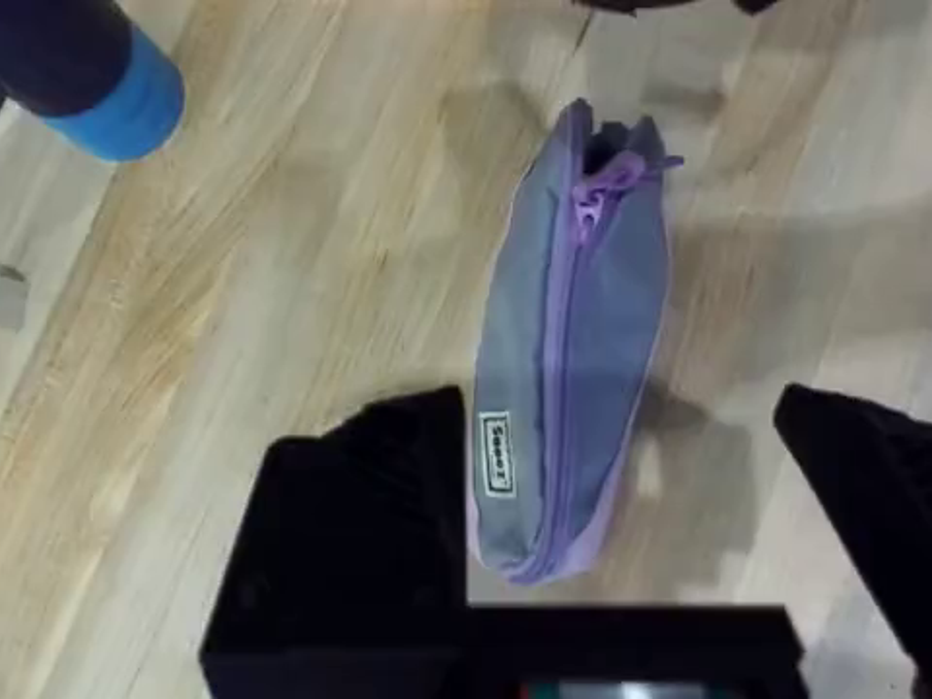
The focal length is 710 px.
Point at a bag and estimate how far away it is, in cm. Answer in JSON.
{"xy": [579, 278], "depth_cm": 29.6}
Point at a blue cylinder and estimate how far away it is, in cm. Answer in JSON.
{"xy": [63, 51], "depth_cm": 32.9}
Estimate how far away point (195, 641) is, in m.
0.382
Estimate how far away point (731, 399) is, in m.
0.373
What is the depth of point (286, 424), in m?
0.392
